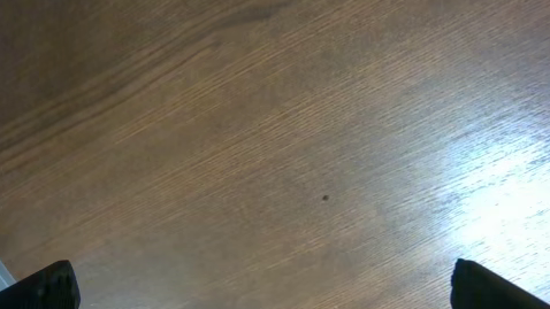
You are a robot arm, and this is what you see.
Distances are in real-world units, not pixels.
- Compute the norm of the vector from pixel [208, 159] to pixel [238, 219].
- around 2.3 in
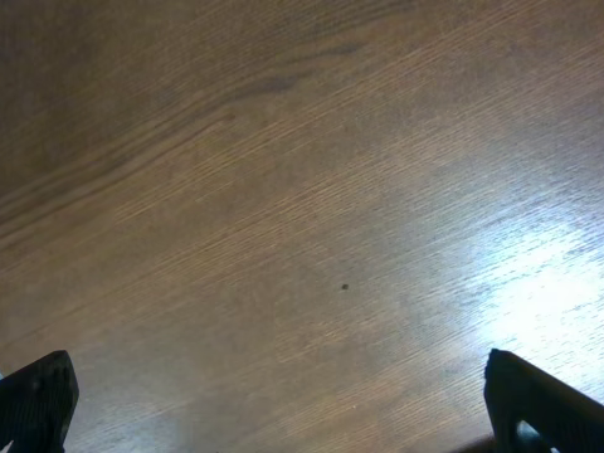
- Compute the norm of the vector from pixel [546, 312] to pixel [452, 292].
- around 2.8 in
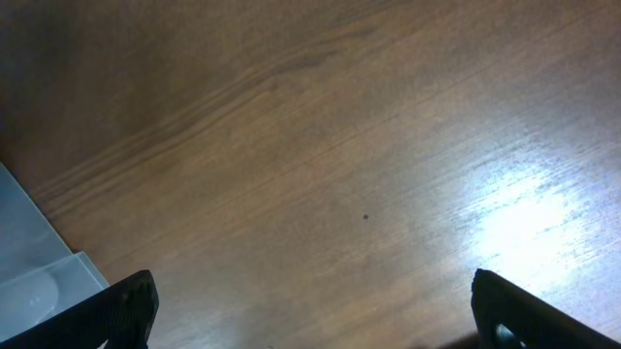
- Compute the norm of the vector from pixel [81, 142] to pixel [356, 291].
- around 12.3 in
